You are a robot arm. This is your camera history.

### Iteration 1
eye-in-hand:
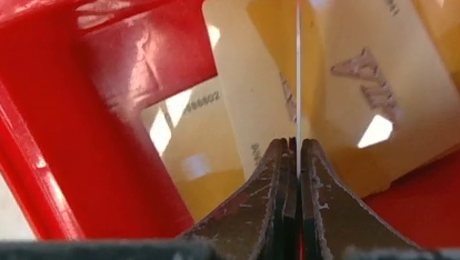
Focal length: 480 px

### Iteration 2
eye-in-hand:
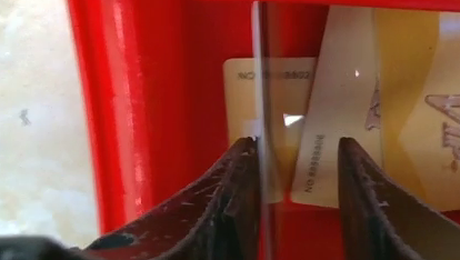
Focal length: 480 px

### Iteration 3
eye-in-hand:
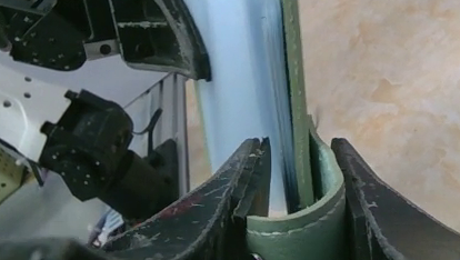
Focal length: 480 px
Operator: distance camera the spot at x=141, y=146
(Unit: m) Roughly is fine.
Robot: ~0.73 m.
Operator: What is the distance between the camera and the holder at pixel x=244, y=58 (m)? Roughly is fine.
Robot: ~0.19 m.
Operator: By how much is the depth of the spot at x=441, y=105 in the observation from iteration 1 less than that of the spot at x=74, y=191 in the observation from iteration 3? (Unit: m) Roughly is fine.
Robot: 0.36 m.
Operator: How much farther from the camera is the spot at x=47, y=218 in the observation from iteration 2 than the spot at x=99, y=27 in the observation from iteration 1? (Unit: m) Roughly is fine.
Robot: 0.03 m.
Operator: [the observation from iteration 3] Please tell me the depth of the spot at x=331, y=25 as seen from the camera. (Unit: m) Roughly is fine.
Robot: ~0.60 m.
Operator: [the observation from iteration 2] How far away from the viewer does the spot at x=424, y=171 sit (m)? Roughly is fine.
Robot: ~0.17 m.
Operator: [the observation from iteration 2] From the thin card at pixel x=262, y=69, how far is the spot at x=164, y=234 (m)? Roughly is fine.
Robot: ~0.09 m.
